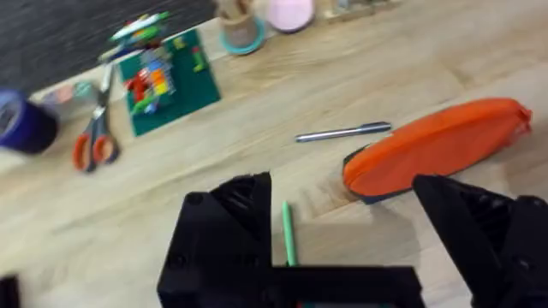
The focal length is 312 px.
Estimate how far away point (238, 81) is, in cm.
53.5
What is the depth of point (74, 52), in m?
1.732
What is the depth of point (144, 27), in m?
0.471
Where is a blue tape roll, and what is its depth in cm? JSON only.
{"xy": [17, 124], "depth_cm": 49.7}
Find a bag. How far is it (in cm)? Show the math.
Pixel: (437, 150)
Endpoints: (343, 183), (526, 109)
Size in pixels = sqrt((526 - 343)**2 + (183 - 109)**2) = 197 px
Actual size ~ 23.3 cm
Distance from the camera = focal length * actual size / size in pixels = 312 * 23.3 / 197 = 36.9 cm
